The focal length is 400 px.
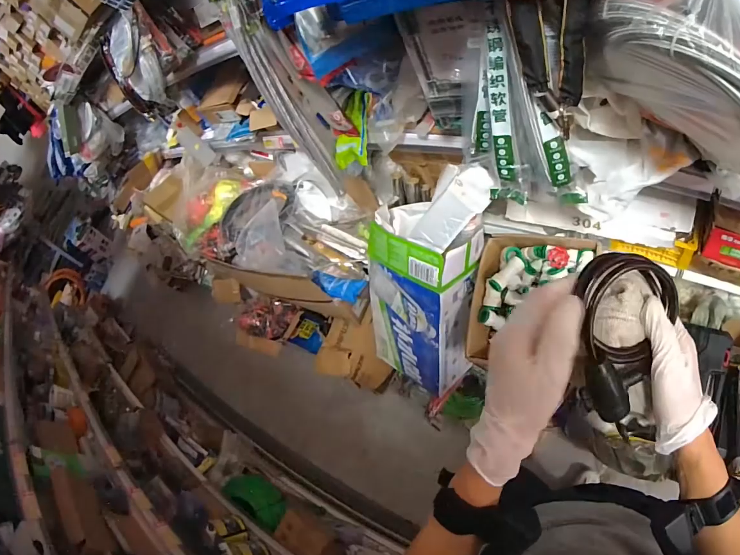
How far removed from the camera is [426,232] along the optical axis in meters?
0.855

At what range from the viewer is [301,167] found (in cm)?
116.1

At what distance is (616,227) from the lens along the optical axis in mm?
741

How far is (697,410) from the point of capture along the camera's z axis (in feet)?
0.709

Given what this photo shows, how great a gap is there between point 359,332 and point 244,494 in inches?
26.13

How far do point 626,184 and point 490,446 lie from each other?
49.1 cm

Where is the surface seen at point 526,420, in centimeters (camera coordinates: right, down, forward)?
(10.9, 10.3, 25.3)

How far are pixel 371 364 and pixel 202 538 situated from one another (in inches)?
30.57

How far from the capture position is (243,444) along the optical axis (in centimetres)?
137.7

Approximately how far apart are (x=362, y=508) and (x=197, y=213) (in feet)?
3.845

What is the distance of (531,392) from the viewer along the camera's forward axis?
0.252m

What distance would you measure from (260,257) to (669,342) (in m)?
1.063

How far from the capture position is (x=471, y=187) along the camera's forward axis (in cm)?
73.4

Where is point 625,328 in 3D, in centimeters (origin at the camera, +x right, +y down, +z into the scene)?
(20.0, 3.8, 26.2)

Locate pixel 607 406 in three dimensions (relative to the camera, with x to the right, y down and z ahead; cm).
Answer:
(18.3, 10.2, 25.7)

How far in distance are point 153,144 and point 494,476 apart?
1820mm

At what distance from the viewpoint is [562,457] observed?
1.115m

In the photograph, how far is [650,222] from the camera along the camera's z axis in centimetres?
66.5
